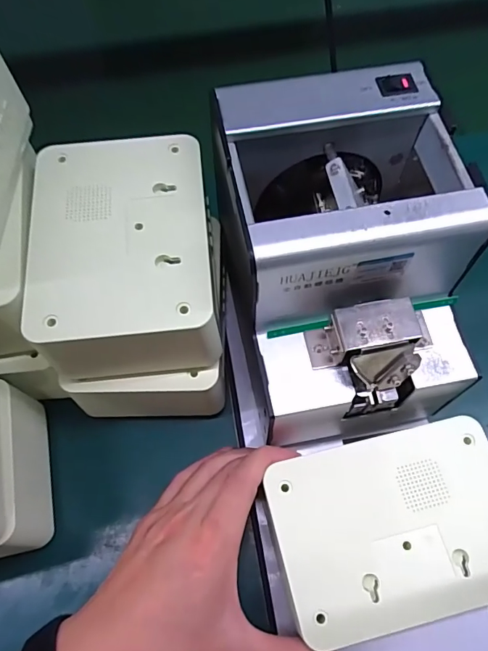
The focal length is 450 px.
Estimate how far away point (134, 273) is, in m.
0.253
